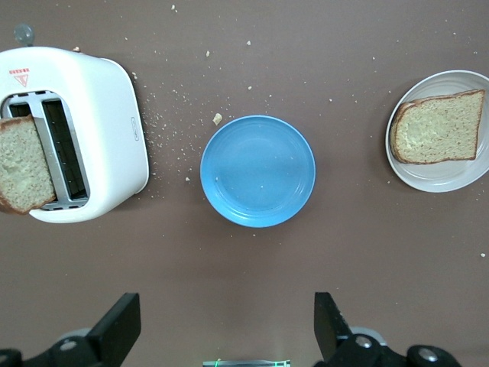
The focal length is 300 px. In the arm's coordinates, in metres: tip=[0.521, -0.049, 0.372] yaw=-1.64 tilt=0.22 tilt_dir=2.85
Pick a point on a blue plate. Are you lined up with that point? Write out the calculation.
Blue plate: pixel (258, 170)
Where the gripper would land: (251, 158)
Error right in the image ≈ 0.013 m
Error up in the image ≈ -0.022 m
Image right, in the arm's axes = (cos(yaw), sin(yaw)) = (cos(-1.64), sin(-1.64)) = (-0.069, -0.998)
Image up, in the arm's axes = (-sin(yaw), cos(yaw)) = (0.998, -0.069)
Move = error right × image right + error up × image up = 0.013 × (-0.069, -0.998) + (-0.022) × (0.998, -0.069) = (-0.023, -0.011) m
New position = tip + move = (0.521, -0.049) + (-0.023, -0.011) = (0.498, -0.060) m
Distance to move = √((-0.023)² + (-0.011)²) = 0.025 m
Lined up (within 0.02 m)? 0.025 ≥ 0.02, so no
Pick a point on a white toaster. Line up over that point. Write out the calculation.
White toaster: pixel (106, 122)
Where the gripper would land: (251, 158)
Error right in the image ≈ -0.188 m
Error up in the image ≈ 0.075 m
Image right, in the arm's axes = (cos(yaw), sin(yaw)) = (cos(-1.64), sin(-1.64)) = (-0.069, -0.998)
Image up, in the arm's axes = (-sin(yaw), cos(yaw)) = (0.998, -0.069)
Move = error right × image right + error up × image up = -0.188 × (-0.069, -0.998) + 0.075 × (0.998, -0.069) = (0.088, 0.182) m
New position = tip + move = (0.521, -0.049) + (0.088, 0.182) = (0.609, 0.133) m
Distance to move = √(0.088² + 0.182²) = 0.202 m
Lined up already (within 0.02 m)? 0.202 ≥ 0.02, so no
